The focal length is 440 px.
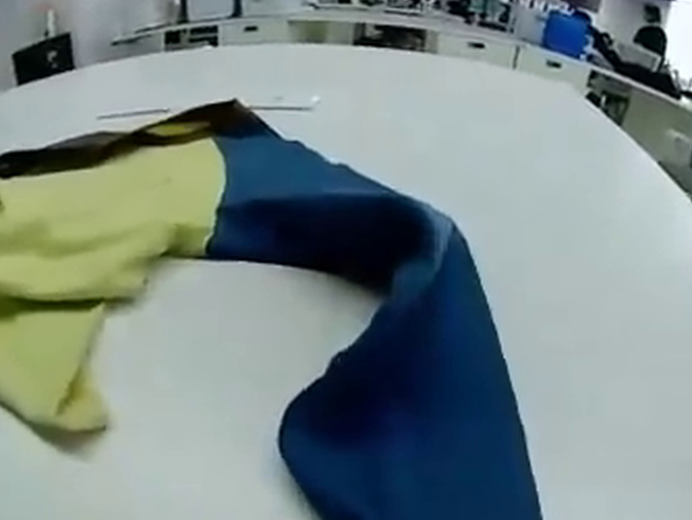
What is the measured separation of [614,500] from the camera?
0.119 m

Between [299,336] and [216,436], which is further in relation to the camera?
[299,336]

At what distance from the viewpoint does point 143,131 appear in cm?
37.1

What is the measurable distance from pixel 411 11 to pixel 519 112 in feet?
14.465

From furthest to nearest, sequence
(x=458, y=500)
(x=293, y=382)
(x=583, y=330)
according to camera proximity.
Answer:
(x=583, y=330) → (x=293, y=382) → (x=458, y=500)

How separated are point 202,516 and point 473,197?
0.861ft

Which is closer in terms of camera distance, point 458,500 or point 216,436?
point 458,500

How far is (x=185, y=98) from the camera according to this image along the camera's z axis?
0.525 metres

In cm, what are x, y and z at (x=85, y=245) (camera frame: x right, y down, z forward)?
(-15.3, -1.6, 22.8)

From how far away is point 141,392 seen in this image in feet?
0.497

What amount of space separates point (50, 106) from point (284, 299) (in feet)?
2.369

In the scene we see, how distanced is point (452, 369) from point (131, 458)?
4.75 inches

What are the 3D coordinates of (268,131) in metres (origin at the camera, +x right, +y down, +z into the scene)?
(-0.068, -0.116, 0.375)

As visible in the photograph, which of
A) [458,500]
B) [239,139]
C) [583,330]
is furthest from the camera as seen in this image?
[239,139]

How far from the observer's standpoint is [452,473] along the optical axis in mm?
124

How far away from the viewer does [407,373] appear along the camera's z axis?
0.146 meters

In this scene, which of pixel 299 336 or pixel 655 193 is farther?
pixel 655 193

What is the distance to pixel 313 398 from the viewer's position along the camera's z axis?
0.139 m

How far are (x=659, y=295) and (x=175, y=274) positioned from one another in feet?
0.942

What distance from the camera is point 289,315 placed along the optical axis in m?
0.191

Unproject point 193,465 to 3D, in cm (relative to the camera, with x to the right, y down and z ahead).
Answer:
(-5.2, 6.6, 12.9)

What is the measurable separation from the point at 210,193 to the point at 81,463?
187 millimetres

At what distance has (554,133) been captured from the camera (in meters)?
0.487
